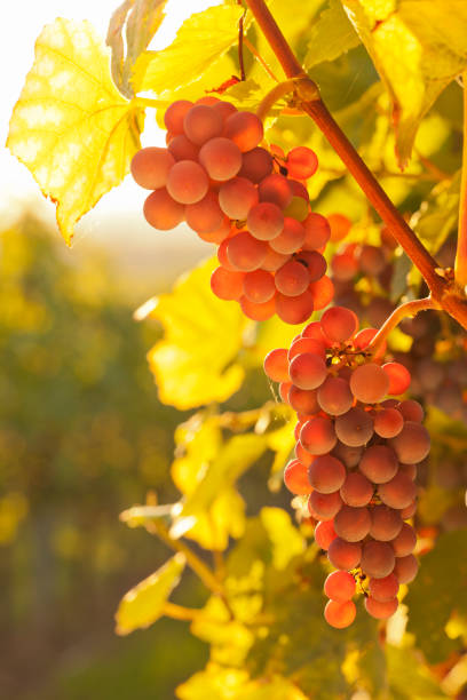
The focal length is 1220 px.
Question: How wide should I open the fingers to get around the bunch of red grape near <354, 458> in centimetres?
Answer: 5.7

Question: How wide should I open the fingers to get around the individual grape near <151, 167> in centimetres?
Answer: 1.7

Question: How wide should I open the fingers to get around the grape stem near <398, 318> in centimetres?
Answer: 0.5

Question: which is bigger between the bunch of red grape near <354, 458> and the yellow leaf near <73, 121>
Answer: bunch of red grape

